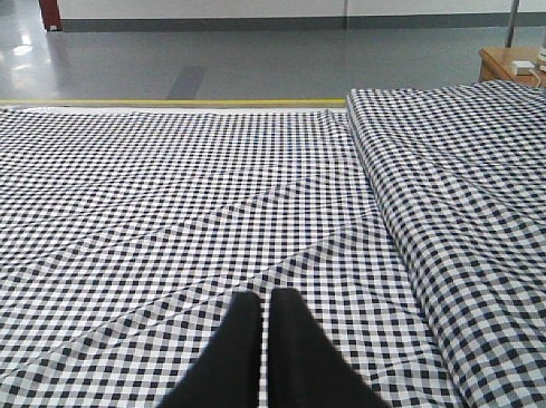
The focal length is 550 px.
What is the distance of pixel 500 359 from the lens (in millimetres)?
609

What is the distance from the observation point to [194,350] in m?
0.733

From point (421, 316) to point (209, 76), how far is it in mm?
3109

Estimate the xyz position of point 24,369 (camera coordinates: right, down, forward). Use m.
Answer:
(-0.309, 0.206, 0.691)

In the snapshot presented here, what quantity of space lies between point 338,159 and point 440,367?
62.6 centimetres

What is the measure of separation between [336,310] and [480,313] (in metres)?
0.207

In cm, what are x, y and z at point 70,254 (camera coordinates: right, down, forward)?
(-34.3, 8.6, 93.7)

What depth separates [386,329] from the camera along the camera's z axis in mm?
763

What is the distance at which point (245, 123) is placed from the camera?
1461 millimetres

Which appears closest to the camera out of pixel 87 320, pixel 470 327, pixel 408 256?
pixel 470 327

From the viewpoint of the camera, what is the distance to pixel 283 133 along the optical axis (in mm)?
1387

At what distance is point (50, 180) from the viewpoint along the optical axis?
119.4cm

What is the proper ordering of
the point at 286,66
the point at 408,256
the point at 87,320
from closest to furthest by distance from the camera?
the point at 87,320
the point at 408,256
the point at 286,66

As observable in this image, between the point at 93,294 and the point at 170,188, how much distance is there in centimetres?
35.0

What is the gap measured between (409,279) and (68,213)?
25.37 inches

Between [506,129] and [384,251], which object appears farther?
[506,129]

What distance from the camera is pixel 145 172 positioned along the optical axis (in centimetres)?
120.9

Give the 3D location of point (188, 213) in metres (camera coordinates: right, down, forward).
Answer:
(-0.161, 0.019, 1.047)

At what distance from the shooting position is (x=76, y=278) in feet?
2.880

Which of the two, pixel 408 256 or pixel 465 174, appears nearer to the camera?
pixel 408 256

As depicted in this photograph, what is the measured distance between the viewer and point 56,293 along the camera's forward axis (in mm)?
844

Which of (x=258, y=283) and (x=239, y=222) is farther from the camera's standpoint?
(x=239, y=222)

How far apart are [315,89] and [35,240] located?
2.605m
